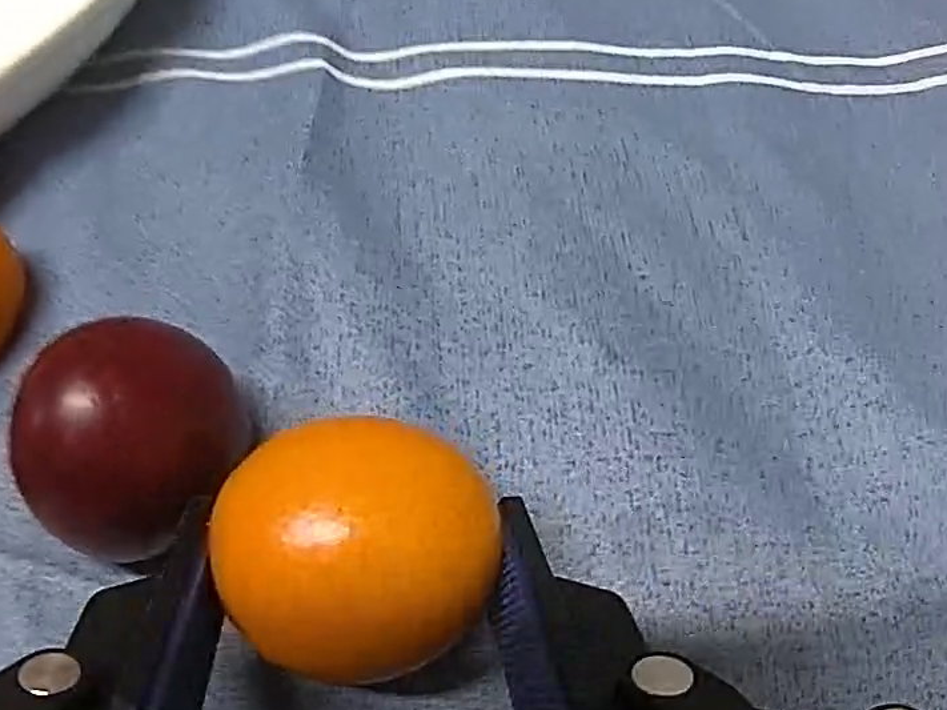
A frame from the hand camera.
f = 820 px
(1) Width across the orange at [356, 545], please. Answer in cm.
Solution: 3.8
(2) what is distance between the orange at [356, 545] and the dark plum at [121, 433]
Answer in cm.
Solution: 4.0
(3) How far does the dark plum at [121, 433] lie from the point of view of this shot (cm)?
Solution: 11.4
